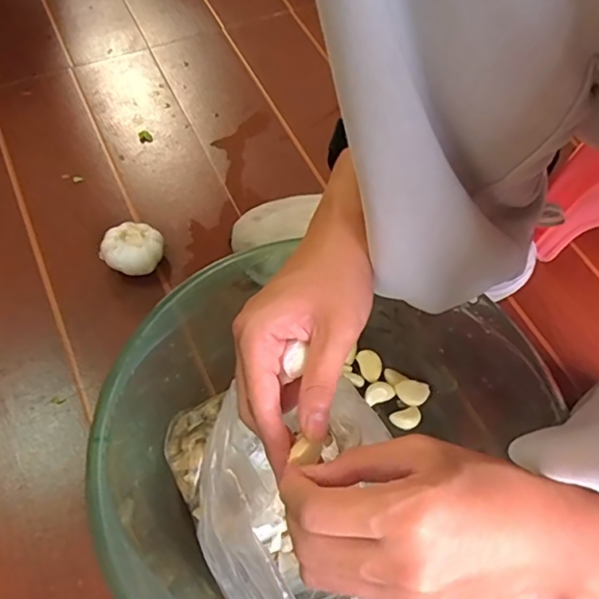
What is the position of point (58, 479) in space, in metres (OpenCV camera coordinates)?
(-0.194, 0.145, 0.434)

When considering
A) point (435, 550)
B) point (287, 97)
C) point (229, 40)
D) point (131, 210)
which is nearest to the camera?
point (435, 550)

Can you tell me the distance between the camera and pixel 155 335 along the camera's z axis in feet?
1.23

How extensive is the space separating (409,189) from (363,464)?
0.14 metres

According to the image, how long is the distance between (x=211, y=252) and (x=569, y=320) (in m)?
0.36

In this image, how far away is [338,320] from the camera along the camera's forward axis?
30.2cm

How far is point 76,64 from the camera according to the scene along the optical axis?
66.9cm

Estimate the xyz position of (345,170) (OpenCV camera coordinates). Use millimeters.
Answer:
(29, -80, 336)

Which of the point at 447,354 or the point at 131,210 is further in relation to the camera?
the point at 131,210

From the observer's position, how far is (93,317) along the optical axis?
50.7 cm

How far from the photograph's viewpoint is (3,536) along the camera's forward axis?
1.348ft

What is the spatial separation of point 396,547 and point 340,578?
0.04 m

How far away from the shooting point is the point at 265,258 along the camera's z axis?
41.5 centimetres

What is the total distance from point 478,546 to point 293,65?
59.4 cm

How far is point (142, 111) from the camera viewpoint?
63.8 centimetres

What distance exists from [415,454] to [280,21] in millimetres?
645

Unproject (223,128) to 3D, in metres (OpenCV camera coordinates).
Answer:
(-0.088, -0.199, 0.627)

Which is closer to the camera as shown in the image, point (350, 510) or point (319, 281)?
point (350, 510)

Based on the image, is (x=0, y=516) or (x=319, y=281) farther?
(x=0, y=516)

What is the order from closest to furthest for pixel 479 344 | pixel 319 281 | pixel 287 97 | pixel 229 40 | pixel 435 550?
pixel 435 550 → pixel 319 281 → pixel 479 344 → pixel 287 97 → pixel 229 40

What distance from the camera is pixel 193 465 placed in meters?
0.40

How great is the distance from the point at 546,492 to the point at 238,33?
0.66 metres

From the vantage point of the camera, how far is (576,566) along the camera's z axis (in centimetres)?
24.5
